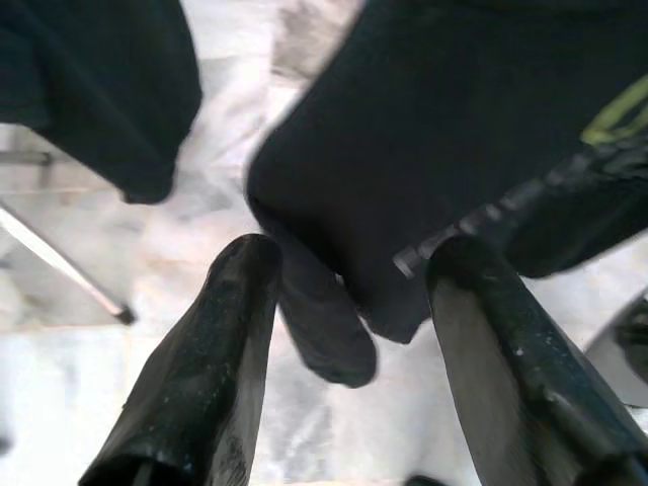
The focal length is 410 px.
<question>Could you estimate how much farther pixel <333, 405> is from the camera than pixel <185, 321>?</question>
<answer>629 millimeters, approximately.</answer>
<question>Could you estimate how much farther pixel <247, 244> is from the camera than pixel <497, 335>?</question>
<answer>25 millimeters, approximately.</answer>
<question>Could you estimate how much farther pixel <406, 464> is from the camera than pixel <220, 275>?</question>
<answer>582 millimeters, approximately.</answer>
